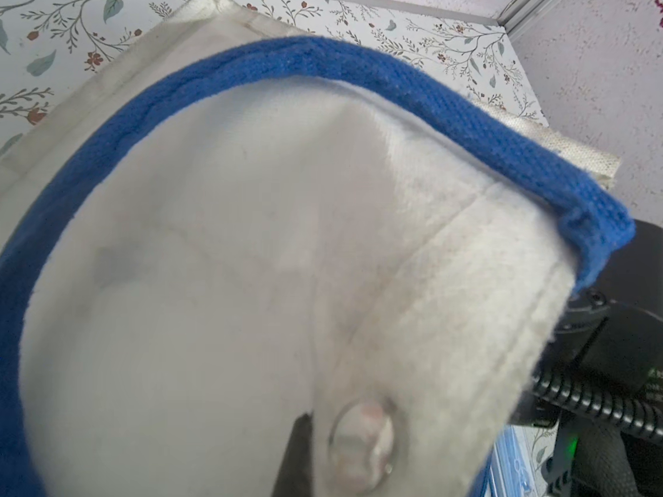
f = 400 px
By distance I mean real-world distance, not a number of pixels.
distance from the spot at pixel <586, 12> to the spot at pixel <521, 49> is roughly 12cm
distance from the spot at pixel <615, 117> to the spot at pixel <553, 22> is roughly 20cm
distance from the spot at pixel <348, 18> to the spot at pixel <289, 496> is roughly 54cm
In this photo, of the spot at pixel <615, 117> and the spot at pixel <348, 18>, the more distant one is the spot at pixel <615, 117>.
